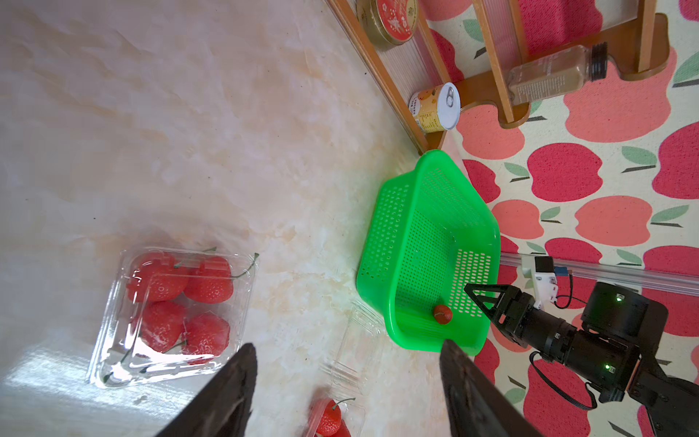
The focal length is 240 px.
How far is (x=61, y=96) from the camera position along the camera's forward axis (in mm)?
178

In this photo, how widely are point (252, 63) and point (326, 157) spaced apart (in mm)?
132

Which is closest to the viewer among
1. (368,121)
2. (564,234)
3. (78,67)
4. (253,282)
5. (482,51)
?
(78,67)

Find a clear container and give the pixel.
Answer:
[170,314]

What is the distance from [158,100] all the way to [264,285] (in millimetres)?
199

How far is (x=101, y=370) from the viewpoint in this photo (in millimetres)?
180

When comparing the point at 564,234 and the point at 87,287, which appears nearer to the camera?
the point at 87,287

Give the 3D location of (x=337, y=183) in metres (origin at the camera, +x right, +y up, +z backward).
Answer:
(-0.011, 0.043, -0.356)

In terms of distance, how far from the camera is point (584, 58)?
318 millimetres

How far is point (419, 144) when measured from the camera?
465 millimetres

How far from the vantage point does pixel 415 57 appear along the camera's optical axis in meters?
0.471

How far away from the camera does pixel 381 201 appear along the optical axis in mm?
398

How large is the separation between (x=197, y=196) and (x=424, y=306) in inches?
18.34

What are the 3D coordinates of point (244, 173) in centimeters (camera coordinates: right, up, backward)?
(-11.0, 4.2, -26.8)

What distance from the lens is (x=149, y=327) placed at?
0.188 m

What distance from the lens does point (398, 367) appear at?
47.4cm

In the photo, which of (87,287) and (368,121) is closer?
(87,287)

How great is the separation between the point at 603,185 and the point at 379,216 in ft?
1.843
